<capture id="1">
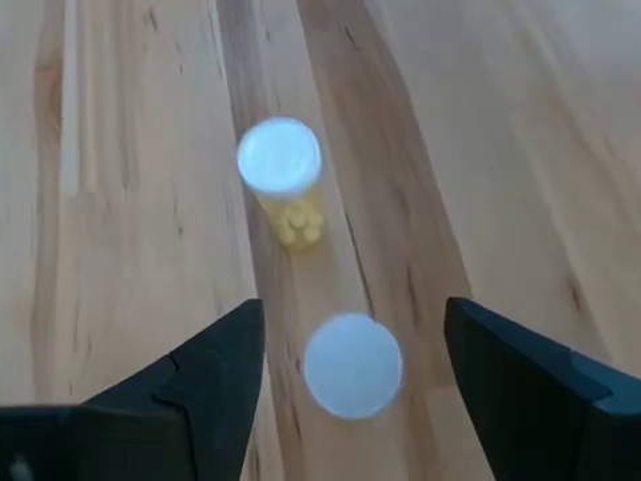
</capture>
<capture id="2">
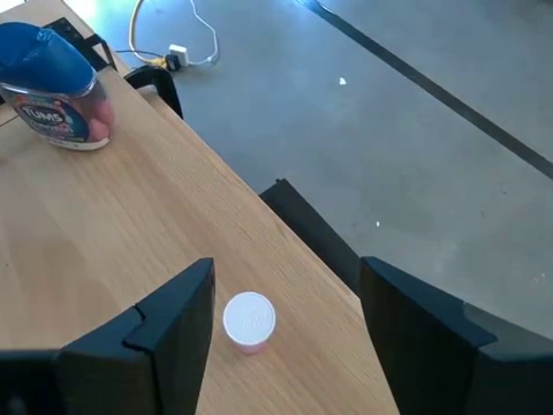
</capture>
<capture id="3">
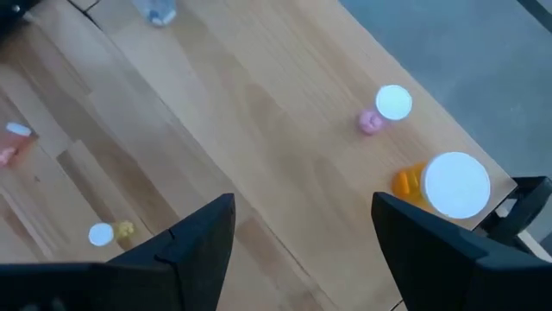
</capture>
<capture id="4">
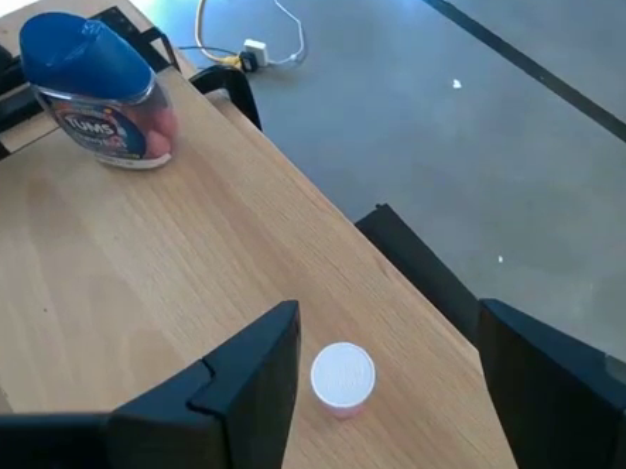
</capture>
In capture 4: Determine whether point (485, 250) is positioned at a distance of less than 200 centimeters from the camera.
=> Yes.
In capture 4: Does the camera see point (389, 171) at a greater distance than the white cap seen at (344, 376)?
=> Yes.
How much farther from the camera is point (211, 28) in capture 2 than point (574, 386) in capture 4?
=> 176.0 centimeters.
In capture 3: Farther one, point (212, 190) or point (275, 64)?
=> Point (212, 190).
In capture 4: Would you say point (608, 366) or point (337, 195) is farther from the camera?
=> Point (337, 195).
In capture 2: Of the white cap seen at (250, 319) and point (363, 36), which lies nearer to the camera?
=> The white cap seen at (250, 319).
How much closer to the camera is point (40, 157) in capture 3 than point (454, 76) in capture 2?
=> 134.4 centimeters.
